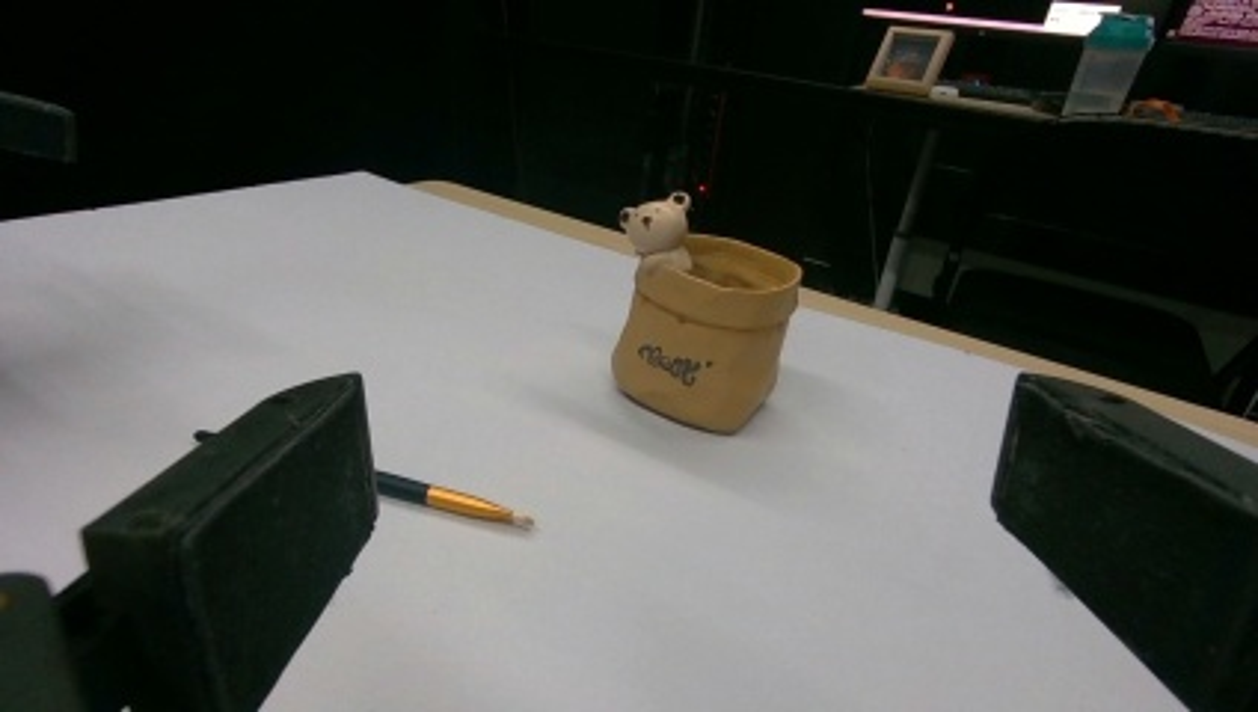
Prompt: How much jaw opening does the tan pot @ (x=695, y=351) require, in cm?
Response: 7.1 centimeters

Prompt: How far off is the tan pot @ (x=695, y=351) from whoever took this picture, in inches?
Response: 11.6 inches

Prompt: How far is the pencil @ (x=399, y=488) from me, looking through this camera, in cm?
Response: 25.0 centimeters

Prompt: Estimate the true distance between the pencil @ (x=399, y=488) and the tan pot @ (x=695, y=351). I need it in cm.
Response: 13.9 centimeters

